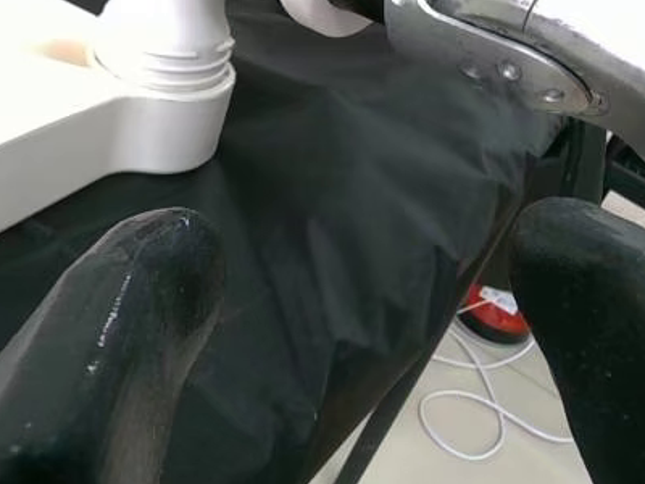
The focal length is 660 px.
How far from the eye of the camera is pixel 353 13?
209 mm

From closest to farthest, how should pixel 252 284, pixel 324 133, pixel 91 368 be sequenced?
pixel 91 368
pixel 252 284
pixel 324 133

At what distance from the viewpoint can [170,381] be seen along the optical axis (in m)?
0.079

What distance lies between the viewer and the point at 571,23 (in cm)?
14.1

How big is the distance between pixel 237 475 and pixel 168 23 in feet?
0.495

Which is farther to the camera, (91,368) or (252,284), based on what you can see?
(252,284)

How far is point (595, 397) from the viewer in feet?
0.260

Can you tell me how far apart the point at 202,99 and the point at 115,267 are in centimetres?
17.6

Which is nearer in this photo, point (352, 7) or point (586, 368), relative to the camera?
point (586, 368)

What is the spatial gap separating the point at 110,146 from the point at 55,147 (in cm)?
2.5

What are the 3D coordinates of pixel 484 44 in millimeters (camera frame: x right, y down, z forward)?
(38, -47, 153)

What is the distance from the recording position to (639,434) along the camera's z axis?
71 millimetres

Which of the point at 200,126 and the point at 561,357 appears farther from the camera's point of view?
the point at 200,126

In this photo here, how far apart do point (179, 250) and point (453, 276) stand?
0.186 meters

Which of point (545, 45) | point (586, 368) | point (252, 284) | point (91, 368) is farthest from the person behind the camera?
point (252, 284)

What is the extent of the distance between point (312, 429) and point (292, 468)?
0.012 m

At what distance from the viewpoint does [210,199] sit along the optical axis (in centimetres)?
24.3

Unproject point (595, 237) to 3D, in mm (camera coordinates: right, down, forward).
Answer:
(34, -1, 83)

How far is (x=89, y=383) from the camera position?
5.9 cm

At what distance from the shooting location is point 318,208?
0.844ft

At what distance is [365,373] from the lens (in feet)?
0.675

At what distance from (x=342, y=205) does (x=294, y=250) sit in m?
0.039

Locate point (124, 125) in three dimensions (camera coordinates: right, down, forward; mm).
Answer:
(-72, -42, 232)
